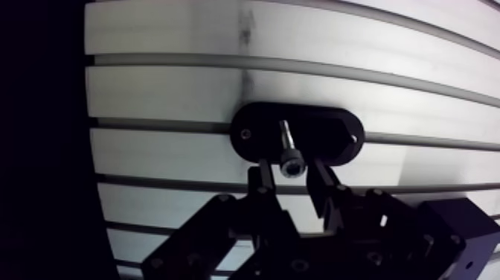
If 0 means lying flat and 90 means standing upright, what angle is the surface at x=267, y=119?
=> about 10 degrees
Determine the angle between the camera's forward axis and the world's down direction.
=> about 19 degrees
